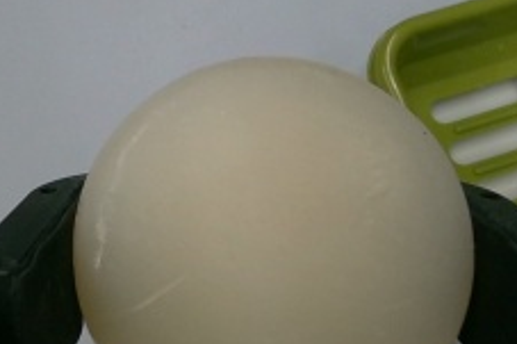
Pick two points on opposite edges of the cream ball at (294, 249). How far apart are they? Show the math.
True span ≈ 6.3 cm
Edges: (74, 249), (470, 249)
Span in the image = 470 - 74 = 396 px
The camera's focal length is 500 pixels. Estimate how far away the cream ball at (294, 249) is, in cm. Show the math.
Distance from the camera = focal length * true span / span in the image = 500 * 6.3 / 396 = 8.0 cm
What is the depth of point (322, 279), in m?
0.07
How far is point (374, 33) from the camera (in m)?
0.21
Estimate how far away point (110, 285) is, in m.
0.08
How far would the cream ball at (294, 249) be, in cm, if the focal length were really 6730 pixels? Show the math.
Distance from the camera = focal length * true span / span in the image = 6730 * 6.3 / 396 = 107.1 cm
